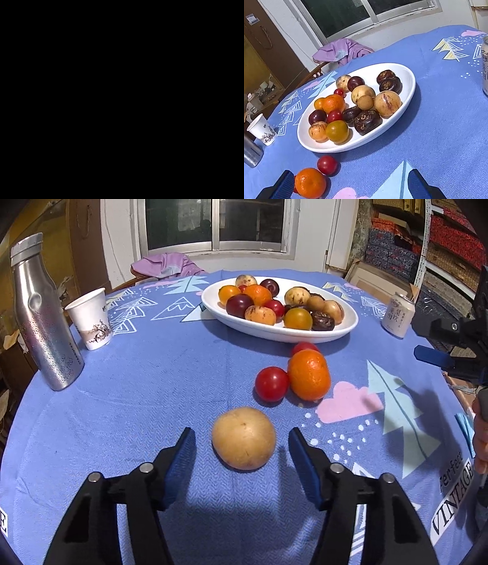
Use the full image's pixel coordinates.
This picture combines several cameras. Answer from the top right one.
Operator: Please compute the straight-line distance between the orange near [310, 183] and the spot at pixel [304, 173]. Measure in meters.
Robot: 0.017 meters
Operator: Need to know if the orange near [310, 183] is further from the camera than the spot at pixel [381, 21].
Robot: nope
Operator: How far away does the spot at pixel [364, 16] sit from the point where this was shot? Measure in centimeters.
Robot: 131.5 centimeters
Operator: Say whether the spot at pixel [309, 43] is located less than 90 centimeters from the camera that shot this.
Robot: nope
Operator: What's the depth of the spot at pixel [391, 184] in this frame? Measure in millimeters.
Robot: 167 millimeters
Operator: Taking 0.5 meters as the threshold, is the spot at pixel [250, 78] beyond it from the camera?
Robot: yep
